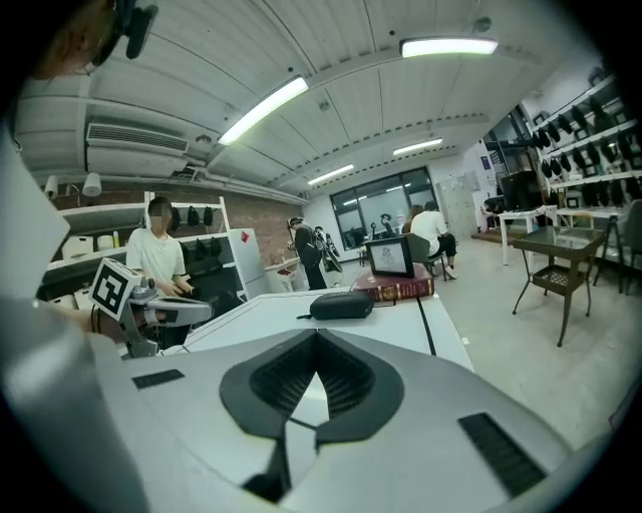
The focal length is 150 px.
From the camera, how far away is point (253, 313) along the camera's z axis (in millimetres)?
553

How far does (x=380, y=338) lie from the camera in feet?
0.830

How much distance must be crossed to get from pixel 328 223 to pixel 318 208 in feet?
2.114

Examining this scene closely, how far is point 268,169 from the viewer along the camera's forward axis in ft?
10.525

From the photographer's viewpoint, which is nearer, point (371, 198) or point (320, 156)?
point (320, 156)

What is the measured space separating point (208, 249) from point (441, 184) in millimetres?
5685

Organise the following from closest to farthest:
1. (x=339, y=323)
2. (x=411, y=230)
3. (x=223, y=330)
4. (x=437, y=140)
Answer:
(x=339, y=323) → (x=223, y=330) → (x=411, y=230) → (x=437, y=140)

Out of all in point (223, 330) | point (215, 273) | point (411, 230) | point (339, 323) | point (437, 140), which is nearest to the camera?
point (339, 323)

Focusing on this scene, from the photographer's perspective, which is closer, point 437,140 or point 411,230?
point 411,230

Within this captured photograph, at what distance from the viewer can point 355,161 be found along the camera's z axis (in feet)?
12.822

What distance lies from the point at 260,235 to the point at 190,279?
2.368 m

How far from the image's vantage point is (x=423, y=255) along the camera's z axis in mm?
1654

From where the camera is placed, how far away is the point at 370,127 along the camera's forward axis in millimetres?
2442

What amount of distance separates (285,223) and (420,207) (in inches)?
140.88

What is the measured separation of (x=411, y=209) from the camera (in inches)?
85.69

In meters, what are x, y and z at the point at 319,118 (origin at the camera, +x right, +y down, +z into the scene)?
(-0.031, -2.230, 2.001)

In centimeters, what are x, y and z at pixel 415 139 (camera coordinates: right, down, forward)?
(233.1, -283.0, 285.2)

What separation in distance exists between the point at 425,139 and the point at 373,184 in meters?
2.105

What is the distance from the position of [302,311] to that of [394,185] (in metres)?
5.256

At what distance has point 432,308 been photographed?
10.97 inches

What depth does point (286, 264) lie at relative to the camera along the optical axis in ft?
10.521

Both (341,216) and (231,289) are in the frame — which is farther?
(341,216)

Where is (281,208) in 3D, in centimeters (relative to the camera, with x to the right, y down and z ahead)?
(-122.6, -138.7, 445.6)
